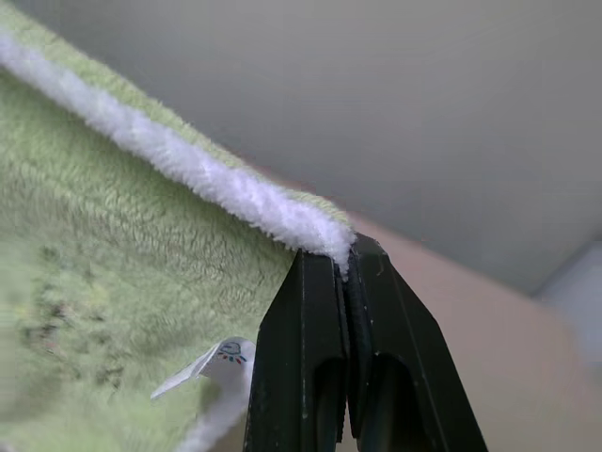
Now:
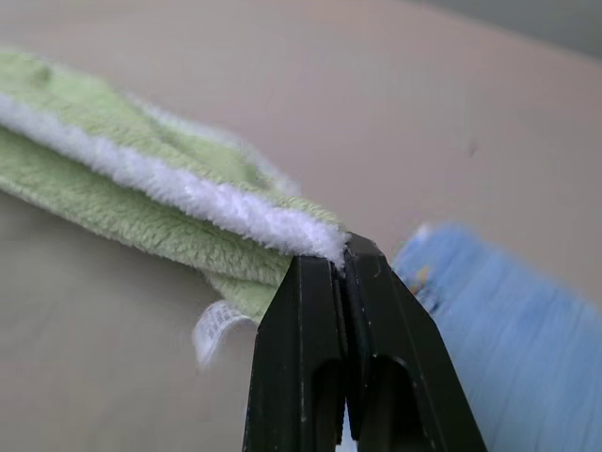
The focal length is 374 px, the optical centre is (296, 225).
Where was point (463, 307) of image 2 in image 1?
out of view
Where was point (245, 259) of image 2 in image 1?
moved
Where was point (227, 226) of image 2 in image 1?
moved
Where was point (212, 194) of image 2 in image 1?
moved
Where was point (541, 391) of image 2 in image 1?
out of view
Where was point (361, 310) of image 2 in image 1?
on the gripper
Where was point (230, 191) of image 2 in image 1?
moved
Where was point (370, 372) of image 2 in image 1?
on the gripper
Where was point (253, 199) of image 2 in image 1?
moved
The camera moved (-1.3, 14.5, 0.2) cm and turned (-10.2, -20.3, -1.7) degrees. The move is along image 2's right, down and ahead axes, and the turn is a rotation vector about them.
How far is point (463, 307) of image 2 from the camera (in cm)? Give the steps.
In image 1: out of view, so can't triangulate
Depth ~ 18.8 cm
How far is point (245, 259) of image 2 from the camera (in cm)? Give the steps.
In image 1: it moved, so can't triangulate
Depth ~ 10.8 cm
